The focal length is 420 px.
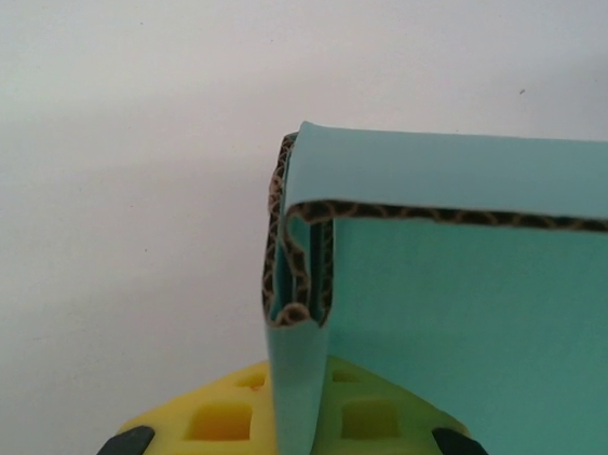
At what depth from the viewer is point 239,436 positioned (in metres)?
0.072

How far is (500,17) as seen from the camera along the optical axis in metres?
0.265

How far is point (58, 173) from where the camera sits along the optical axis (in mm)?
169

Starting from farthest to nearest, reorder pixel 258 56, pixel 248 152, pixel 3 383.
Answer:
pixel 258 56 > pixel 248 152 > pixel 3 383

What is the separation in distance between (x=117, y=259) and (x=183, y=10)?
0.512 feet

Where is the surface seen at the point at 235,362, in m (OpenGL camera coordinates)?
(-0.023, -0.045, -0.140)

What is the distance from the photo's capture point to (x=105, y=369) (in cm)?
13.4

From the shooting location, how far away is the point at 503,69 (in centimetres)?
23.9

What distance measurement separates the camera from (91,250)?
0.506 ft

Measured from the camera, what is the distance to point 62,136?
0.179 m

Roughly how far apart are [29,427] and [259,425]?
99 millimetres

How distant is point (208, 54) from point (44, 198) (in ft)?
0.358

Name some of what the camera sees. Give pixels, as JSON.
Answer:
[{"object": "card", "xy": [298, 397]}]

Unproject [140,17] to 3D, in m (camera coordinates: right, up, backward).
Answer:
(-0.089, 0.115, -0.226)

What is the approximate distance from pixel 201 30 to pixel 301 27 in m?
0.056

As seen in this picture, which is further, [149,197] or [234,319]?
[149,197]

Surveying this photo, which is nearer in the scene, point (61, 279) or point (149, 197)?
point (61, 279)

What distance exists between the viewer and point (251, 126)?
0.639ft
